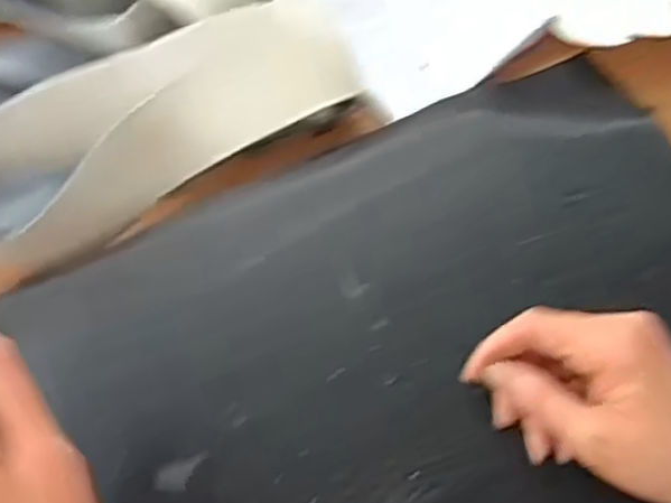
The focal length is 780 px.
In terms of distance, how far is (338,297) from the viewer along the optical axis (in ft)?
1.436

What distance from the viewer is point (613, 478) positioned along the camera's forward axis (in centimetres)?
35.2

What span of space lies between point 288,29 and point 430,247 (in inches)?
5.87

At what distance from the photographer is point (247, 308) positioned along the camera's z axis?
0.438 m

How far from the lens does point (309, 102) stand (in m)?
0.469

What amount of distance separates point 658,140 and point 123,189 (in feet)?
1.024

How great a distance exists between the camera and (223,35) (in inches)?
17.78

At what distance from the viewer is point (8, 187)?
47.3 cm

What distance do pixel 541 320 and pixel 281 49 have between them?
8.46 inches

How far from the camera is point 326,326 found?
435 mm

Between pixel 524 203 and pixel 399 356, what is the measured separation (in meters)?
0.113

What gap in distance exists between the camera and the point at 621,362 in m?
0.347

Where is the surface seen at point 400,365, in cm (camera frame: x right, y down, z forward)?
(3.6, 6.3, 42.7)

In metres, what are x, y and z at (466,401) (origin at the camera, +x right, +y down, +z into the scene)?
(0.071, 0.082, 0.420)

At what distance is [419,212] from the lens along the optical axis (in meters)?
0.448

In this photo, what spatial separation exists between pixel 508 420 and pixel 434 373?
4.9 cm

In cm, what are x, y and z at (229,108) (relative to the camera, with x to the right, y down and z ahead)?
(-6.2, -8.3, 46.5)

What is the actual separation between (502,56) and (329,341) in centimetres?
21.5
